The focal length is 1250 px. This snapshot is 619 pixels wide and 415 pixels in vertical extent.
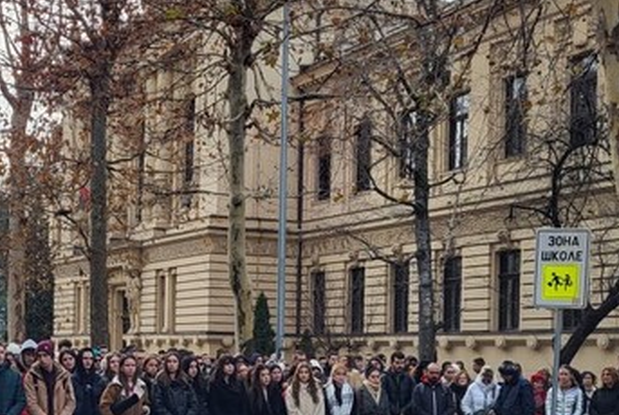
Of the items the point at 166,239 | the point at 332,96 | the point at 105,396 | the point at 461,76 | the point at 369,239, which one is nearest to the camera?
the point at 105,396

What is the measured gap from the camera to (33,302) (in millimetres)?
67158

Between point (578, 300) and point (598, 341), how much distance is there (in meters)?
16.8

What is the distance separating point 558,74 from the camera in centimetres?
2839

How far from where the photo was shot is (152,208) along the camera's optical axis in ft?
175

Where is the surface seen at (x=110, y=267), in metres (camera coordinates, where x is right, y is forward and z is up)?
(-9.12, 56.96, -2.77)

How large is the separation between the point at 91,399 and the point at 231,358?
6.09 feet

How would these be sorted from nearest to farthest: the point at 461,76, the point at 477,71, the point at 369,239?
the point at 461,76 → the point at 477,71 → the point at 369,239

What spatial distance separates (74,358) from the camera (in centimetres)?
1563

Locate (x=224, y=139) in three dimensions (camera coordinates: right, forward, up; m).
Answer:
(-3.22, 47.34, 2.55)

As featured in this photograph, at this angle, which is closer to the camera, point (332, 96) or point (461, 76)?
point (461, 76)

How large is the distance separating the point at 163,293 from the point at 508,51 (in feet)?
125

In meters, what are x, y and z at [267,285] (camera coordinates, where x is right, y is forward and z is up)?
(-1.67, 49.97, -3.15)

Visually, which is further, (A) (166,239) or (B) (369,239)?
(A) (166,239)

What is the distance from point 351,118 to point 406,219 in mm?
12616

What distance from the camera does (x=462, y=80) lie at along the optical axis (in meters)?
17.9

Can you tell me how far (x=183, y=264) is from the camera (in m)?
51.9

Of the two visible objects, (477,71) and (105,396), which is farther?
(477,71)

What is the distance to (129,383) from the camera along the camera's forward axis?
1465 centimetres

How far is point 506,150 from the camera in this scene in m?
29.8

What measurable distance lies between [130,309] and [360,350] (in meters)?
18.1

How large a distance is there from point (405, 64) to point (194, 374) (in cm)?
1614

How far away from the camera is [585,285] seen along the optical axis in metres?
16.2
